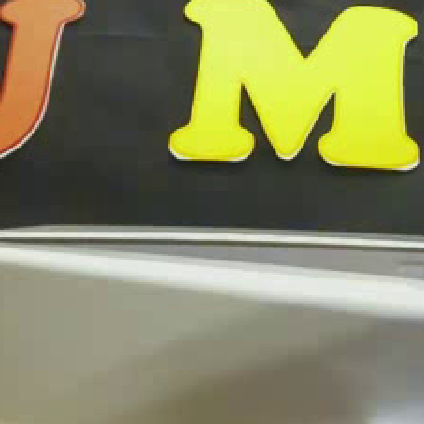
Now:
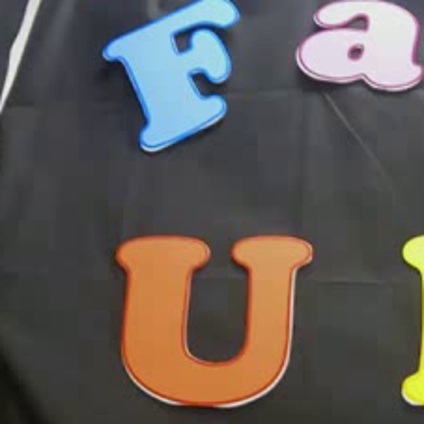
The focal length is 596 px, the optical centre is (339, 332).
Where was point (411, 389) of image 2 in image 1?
[179, 142]
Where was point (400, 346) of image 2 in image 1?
[171, 99]
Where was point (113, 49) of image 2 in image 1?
out of view
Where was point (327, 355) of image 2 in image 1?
[88, 109]
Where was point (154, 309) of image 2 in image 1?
out of view
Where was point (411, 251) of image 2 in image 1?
[194, 8]
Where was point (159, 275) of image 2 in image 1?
out of view
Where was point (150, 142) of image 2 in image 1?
out of view
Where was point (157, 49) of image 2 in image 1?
out of view
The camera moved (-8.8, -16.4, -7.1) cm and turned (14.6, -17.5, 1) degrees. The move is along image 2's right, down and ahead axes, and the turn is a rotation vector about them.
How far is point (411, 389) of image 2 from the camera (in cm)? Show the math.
Match in image 1: (179, 142)
Lens distortion: too large to triangulate
Depth by eye ≈ 87.3 cm
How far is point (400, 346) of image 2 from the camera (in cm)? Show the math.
Match in image 1: (171, 99)
Lens distortion: too large to triangulate
Depth by eye ≈ 88.4 cm
